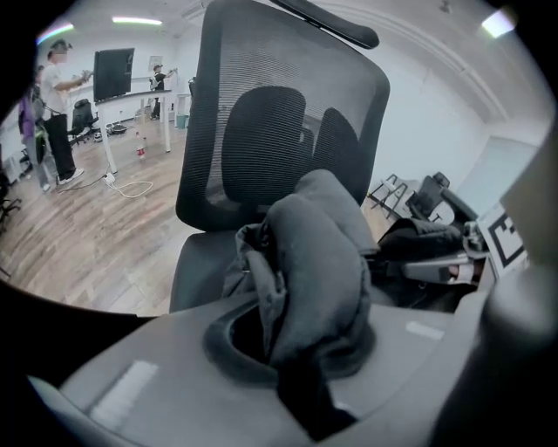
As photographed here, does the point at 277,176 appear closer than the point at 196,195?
No

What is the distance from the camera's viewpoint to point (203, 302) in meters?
0.183

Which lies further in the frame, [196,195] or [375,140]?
[375,140]

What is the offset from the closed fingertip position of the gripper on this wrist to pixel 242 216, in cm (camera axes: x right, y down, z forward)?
(-9.6, -6.5, 18.0)

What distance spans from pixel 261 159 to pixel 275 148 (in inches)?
1.34

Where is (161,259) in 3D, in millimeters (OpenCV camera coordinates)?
(-637, 201, 541)

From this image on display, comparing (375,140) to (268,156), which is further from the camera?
(375,140)

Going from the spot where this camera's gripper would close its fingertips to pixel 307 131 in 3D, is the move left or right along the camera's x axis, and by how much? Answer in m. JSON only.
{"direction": "right", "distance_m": 0.042}

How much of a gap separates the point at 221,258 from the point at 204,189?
0.465 feet

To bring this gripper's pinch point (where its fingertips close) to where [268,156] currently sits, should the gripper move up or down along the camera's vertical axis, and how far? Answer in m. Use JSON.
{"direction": "up", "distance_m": 0.173}

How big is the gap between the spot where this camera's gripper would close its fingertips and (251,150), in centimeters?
21.1

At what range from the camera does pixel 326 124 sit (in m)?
0.232

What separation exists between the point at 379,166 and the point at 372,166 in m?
2.275

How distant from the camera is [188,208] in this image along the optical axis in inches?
8.64

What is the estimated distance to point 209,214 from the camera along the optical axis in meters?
0.251

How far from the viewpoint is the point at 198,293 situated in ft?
0.627

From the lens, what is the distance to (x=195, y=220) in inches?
9.78

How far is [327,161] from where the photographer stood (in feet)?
0.896

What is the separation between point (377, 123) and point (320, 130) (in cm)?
21.6

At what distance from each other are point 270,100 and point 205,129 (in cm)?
12.1

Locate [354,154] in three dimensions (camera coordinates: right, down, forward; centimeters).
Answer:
(18.3, -16.9, 28.6)

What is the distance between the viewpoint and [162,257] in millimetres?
552

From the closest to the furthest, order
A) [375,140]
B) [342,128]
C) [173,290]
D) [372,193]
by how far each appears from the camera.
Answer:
1. [173,290]
2. [342,128]
3. [375,140]
4. [372,193]

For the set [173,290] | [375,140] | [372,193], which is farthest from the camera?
[372,193]

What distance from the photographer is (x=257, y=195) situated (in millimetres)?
266

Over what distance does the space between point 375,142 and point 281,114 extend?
279mm

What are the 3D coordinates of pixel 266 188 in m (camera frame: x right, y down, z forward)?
(-0.031, -0.069, 0.261)
